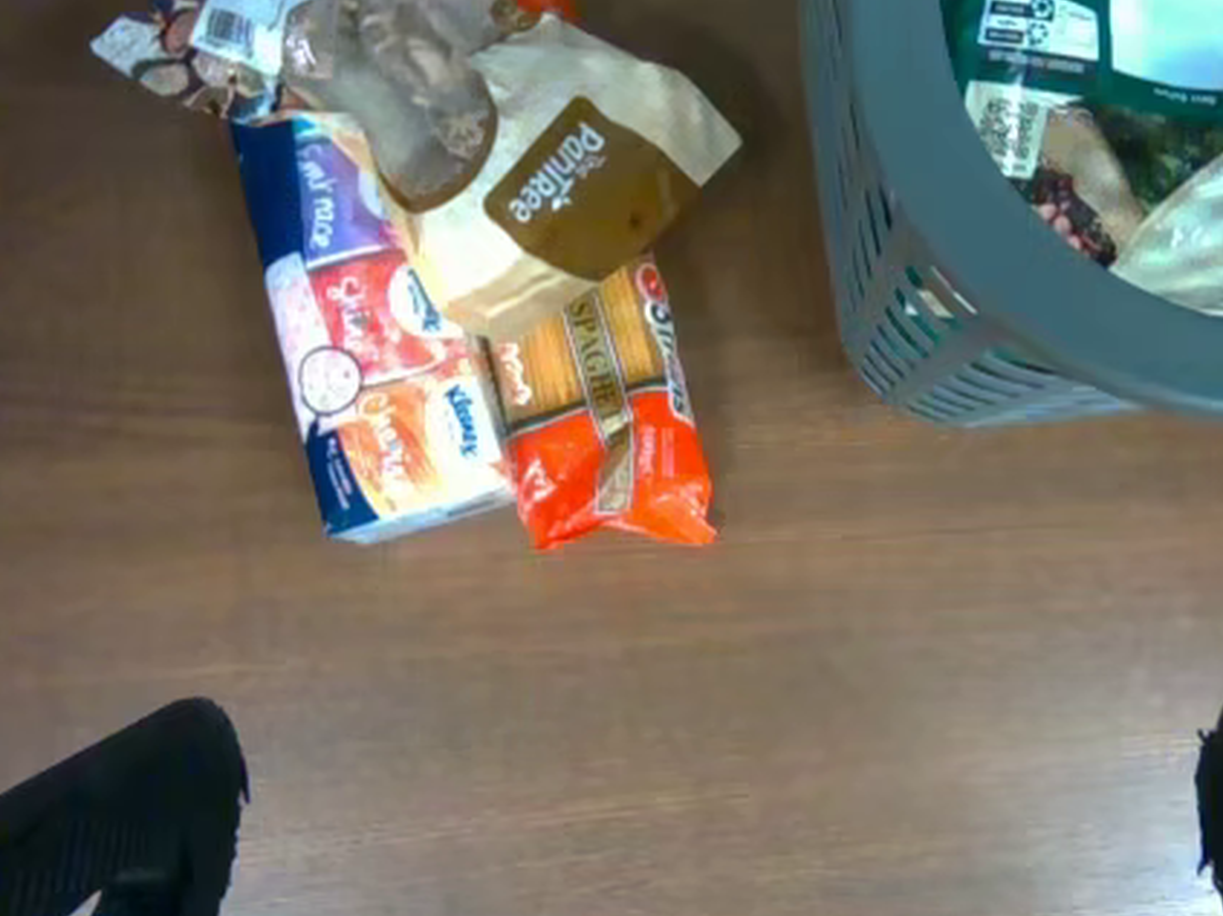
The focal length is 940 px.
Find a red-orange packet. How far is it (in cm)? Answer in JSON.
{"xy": [605, 449], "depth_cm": 38.4}
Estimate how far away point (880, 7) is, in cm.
16.5
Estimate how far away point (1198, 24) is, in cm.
33.8
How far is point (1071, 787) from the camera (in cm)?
41.5
